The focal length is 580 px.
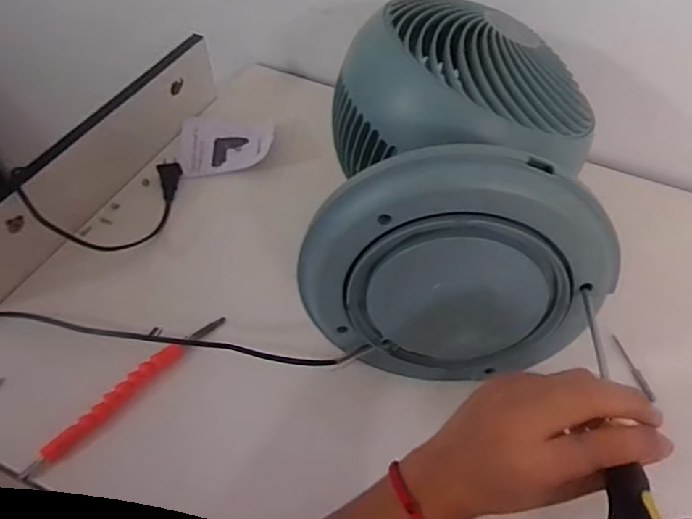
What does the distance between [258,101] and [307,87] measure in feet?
0.299

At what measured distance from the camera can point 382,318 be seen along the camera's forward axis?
0.466 metres

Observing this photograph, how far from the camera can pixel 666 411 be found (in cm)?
52.2

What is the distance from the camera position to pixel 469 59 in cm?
47.6

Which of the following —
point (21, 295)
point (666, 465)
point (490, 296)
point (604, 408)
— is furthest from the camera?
point (21, 295)

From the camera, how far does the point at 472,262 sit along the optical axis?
1.387ft

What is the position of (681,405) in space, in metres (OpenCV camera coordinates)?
(0.314, 0.137, 0.523)

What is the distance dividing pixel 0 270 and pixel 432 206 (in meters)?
0.463

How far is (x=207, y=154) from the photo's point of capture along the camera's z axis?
0.759m

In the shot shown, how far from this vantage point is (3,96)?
1169 millimetres

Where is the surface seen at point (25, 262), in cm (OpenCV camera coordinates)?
(-33.3, 0.3, 63.1)

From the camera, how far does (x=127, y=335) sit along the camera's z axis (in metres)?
0.563

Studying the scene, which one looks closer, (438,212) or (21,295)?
(438,212)

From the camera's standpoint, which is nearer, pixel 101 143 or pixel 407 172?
pixel 407 172

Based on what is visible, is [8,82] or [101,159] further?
[8,82]

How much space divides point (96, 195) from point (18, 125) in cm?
69.8

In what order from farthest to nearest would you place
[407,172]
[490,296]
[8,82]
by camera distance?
[8,82], [490,296], [407,172]

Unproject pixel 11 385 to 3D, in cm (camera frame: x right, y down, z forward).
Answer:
(-30.9, 11.7, 56.1)

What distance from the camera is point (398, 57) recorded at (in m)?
0.482

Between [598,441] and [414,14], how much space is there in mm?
381

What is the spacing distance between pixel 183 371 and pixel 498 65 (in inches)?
15.56

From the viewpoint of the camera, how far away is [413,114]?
0.494m

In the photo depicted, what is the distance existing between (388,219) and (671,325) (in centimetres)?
36.0
